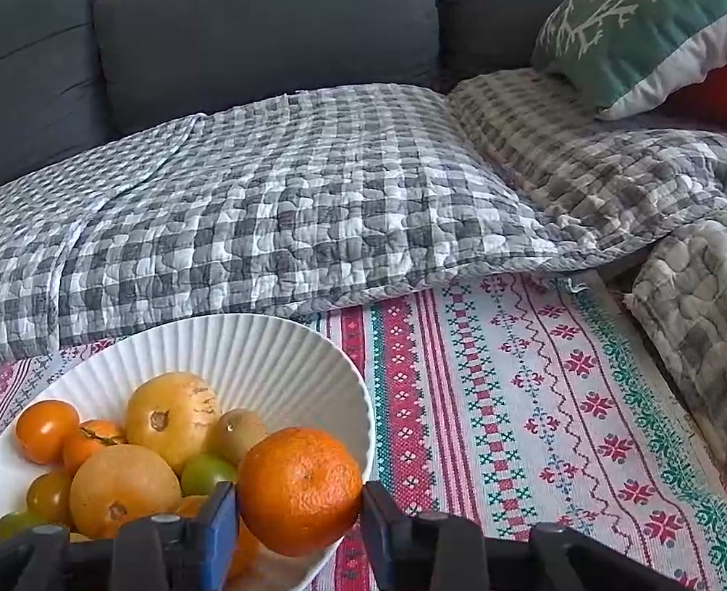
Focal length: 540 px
Input: Checking: how far is the spot at pixel column 483, row 48 from my camera right now? Reply in plain English.
Output: The camera is 73.9 centimetres from the spot at pixel column 483, row 48.
Input: How far is the spot at pixel column 24, row 284 from me, looking through this camera? Reply in plain English.
Output: 37.9 centimetres.
Input: Which lies at the greater depth: the spot at pixel column 19, row 182 or the spot at pixel column 614, row 51? Reply in plain English.
Output: I'd go with the spot at pixel column 19, row 182.
Input: The spot at pixel column 305, row 198 and the spot at pixel column 95, row 373: which is further from the camera? Reply in plain English.
Output: The spot at pixel column 305, row 198 is more distant.
Input: How far do you reckon the spot at pixel column 24, row 284 is from the spot at pixel column 614, row 51? Reply in plain English.
Output: About 51.6 centimetres, straight-line.
Input: What is the distance between the camera and the spot at pixel column 443, row 68? Reply in plain English.
Output: Approximately 77.8 centimetres.
Input: What distance separates the spot at pixel column 443, row 68 from the spot at pixel column 19, row 182? Reply in plain English.
Output: roughly 71.0 centimetres
Input: Judging from the image, how far is the spot at pixel column 483, row 48 from the spot at pixel column 305, row 198? Reply in plain English.
Output: I get 51.6 centimetres.
